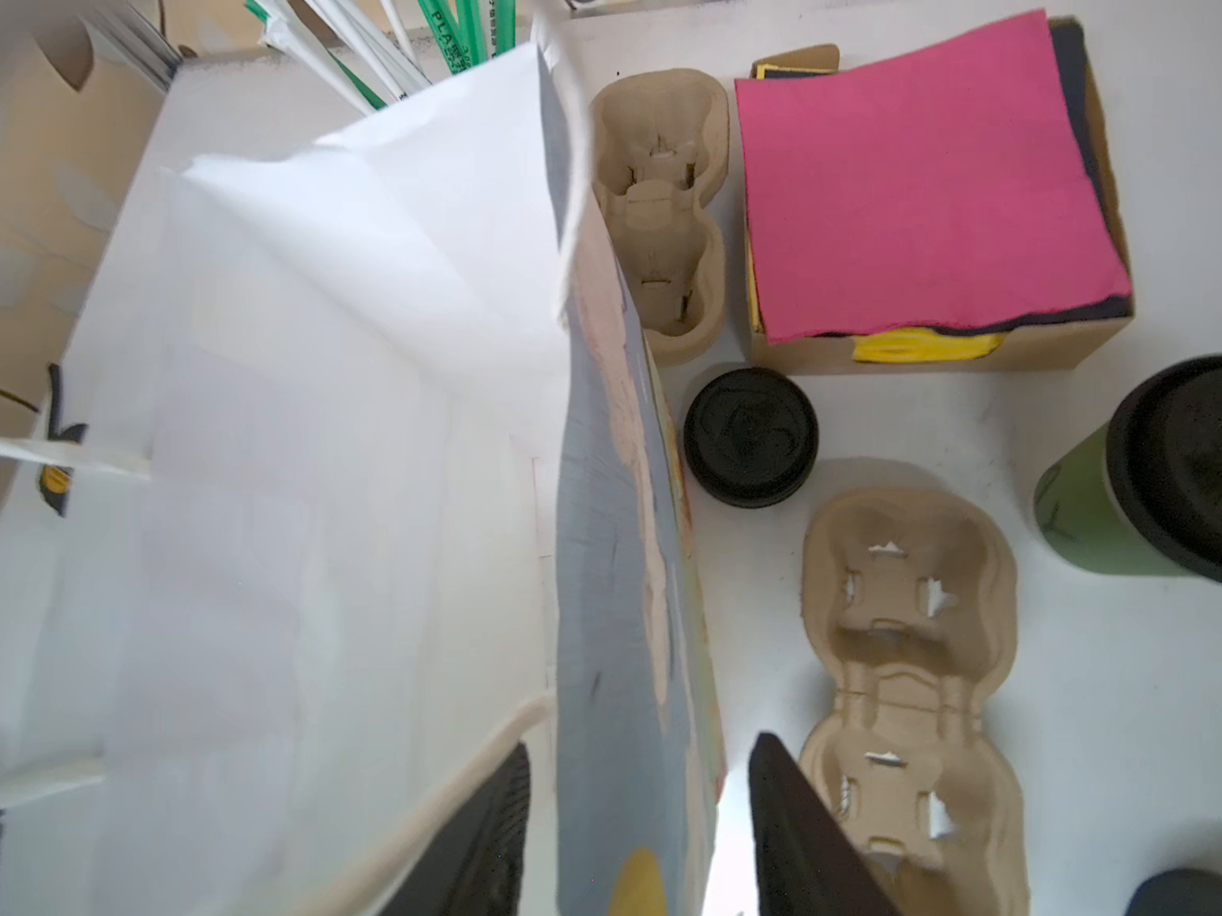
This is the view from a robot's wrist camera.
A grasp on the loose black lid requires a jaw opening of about 8.8cm.
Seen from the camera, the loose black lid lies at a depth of 34.0cm.
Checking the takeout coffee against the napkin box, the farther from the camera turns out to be the napkin box.
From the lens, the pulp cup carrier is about 31.3cm away.
